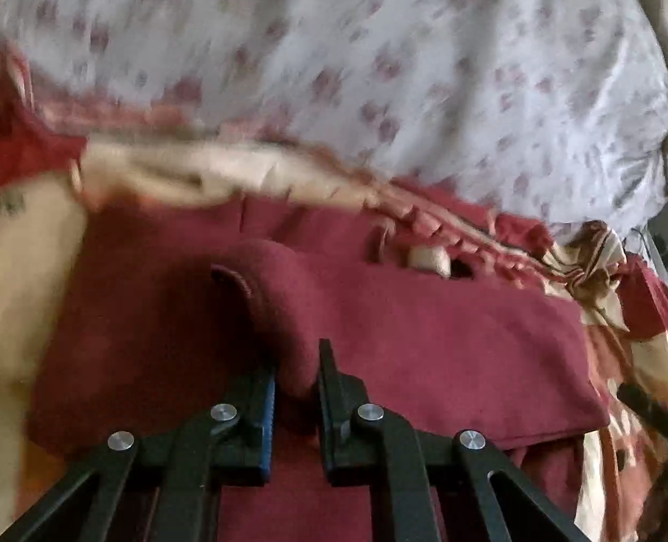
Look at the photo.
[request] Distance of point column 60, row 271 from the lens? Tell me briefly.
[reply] 13.5 centimeters, roughly.
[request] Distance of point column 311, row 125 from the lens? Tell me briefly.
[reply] 25.4 centimeters, roughly.
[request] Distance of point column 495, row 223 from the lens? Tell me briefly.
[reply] 34.8 centimeters, roughly.
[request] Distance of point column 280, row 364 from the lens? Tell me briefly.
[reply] 9.9 centimeters, roughly.
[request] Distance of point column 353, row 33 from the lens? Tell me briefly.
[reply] 22.3 centimeters, roughly.
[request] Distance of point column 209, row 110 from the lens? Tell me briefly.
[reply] 22.5 centimeters, roughly.
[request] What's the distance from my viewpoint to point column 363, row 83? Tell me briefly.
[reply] Around 24.7 centimeters.
